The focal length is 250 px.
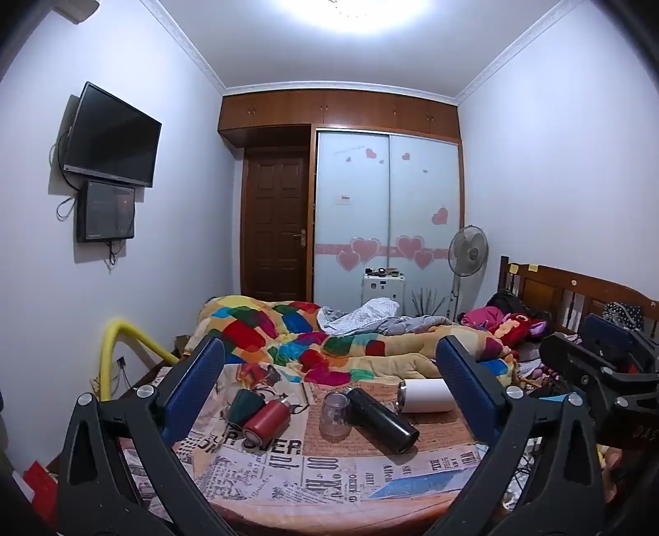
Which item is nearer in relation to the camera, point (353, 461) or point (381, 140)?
point (353, 461)

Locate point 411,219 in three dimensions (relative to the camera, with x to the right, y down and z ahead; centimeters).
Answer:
(80.0, -45.2, 237.4)

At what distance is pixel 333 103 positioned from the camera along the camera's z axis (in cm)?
220.3

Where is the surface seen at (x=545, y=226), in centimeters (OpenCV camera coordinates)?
(136.9, -24.5, 115.8)

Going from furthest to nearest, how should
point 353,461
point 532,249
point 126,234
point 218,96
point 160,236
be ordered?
point 218,96, point 160,236, point 532,249, point 126,234, point 353,461

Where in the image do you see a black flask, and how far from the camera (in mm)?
(381, 419), 442 mm

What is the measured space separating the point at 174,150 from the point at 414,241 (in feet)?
7.567

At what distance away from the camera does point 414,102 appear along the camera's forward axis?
2.188 metres

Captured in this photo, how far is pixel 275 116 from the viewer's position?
2225mm

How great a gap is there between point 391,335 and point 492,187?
1660 mm

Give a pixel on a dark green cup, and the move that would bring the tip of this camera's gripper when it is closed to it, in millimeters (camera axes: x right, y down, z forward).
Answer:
(243, 406), offset (-188, 272, 336)

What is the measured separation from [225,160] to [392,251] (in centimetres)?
212.6

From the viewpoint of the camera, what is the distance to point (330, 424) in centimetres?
45.8

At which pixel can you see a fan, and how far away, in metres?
[468,252], 1.859 metres

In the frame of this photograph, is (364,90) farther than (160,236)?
Yes

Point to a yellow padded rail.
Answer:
(108,350)

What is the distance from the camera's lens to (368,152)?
7.575ft

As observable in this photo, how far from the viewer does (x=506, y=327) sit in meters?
1.059

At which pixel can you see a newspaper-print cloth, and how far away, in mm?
[288,474], 347 mm

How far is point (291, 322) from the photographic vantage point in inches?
48.78

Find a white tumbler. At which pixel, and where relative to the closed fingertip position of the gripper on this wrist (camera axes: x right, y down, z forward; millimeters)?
(426, 396), offset (220, 261, 360)

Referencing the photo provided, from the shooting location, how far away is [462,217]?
2.355 meters

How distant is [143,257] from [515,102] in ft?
9.437
